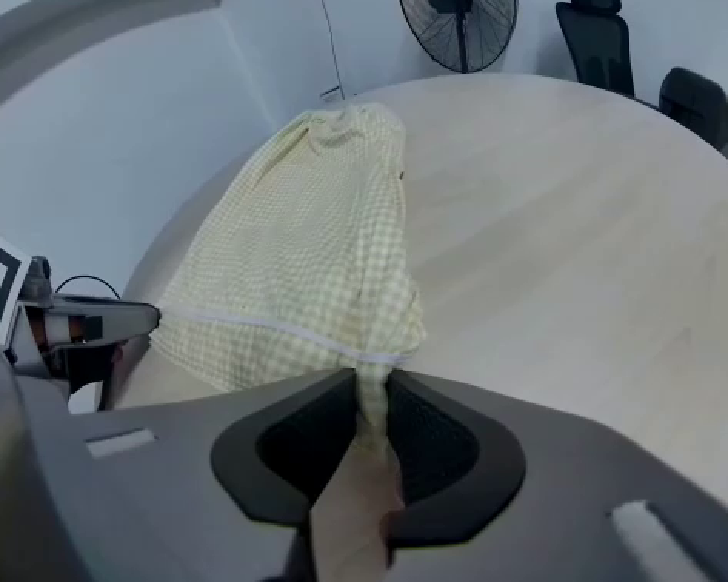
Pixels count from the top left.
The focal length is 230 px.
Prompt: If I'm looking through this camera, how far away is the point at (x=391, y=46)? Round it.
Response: About 92 centimeters.

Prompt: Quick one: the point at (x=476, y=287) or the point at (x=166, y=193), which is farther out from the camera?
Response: The point at (x=166, y=193).

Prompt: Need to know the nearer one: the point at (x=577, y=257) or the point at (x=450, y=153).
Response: The point at (x=577, y=257).

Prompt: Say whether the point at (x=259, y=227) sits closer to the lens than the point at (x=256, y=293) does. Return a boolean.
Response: False

